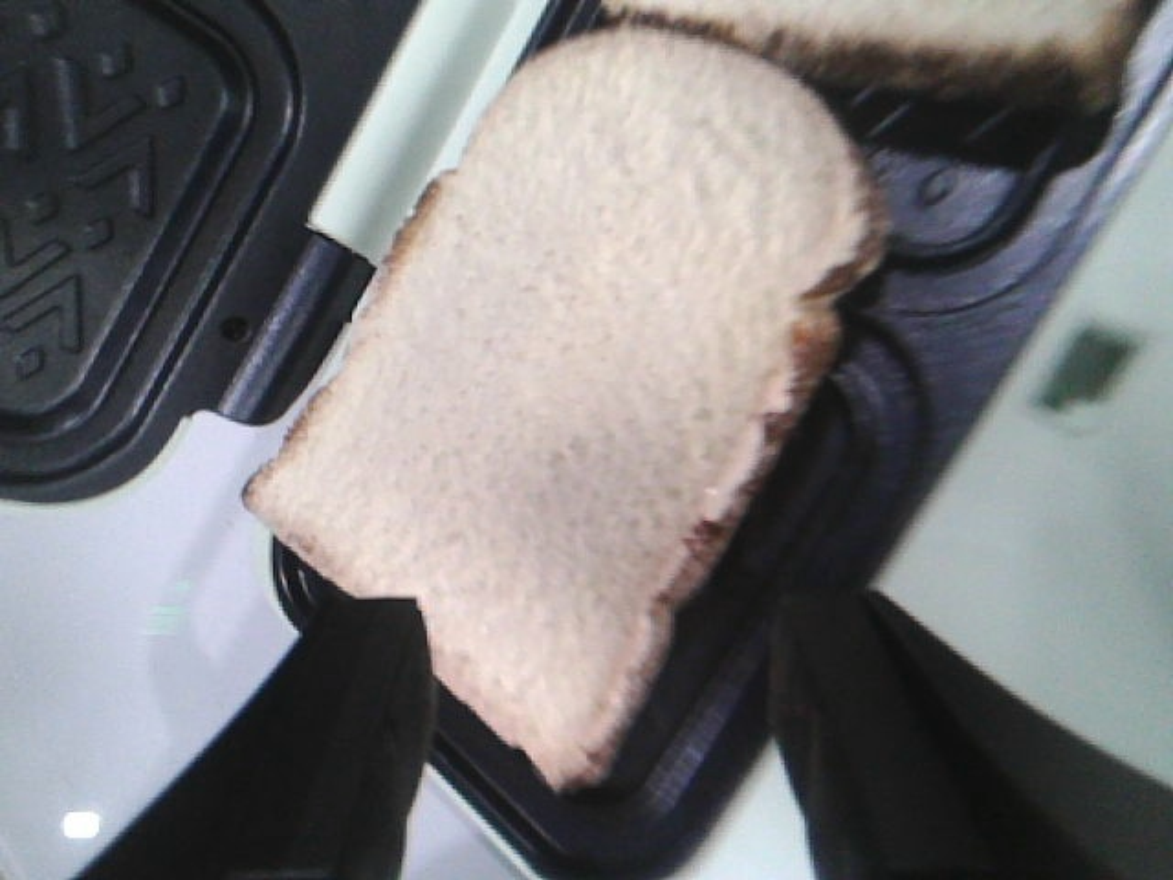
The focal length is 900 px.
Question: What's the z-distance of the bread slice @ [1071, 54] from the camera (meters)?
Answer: 0.163 m.

